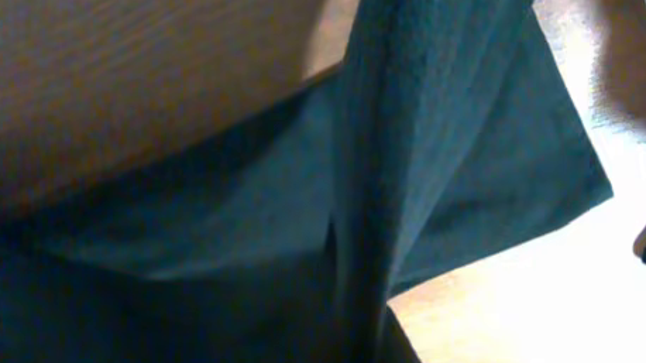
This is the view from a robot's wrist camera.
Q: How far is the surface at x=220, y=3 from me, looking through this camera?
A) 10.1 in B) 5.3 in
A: A
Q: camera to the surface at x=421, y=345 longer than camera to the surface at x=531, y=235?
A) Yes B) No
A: A
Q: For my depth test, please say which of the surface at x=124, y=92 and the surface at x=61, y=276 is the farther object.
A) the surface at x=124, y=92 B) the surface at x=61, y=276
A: B
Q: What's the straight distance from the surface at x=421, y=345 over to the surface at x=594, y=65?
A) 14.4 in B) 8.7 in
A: B
